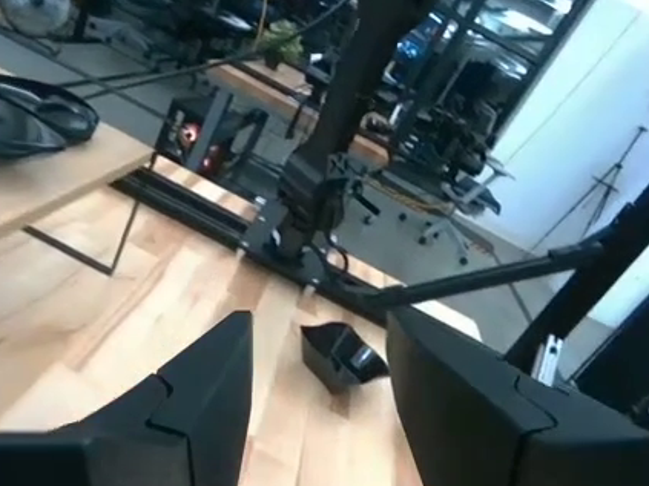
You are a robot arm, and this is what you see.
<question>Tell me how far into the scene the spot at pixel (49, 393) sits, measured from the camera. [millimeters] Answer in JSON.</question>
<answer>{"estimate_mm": 352}</answer>
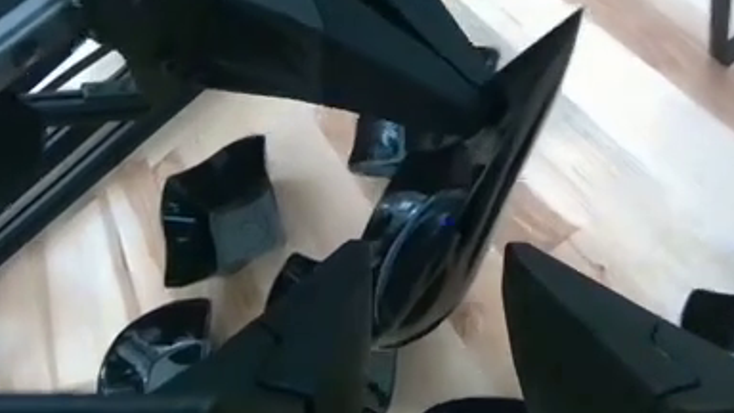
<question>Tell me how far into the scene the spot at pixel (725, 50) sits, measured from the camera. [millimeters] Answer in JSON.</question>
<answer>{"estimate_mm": 311}</answer>
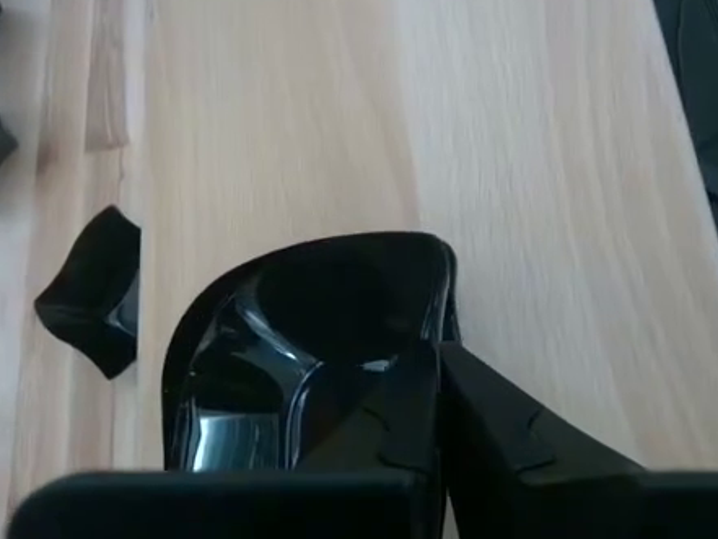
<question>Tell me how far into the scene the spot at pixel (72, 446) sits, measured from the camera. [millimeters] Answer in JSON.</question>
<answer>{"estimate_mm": 356}</answer>
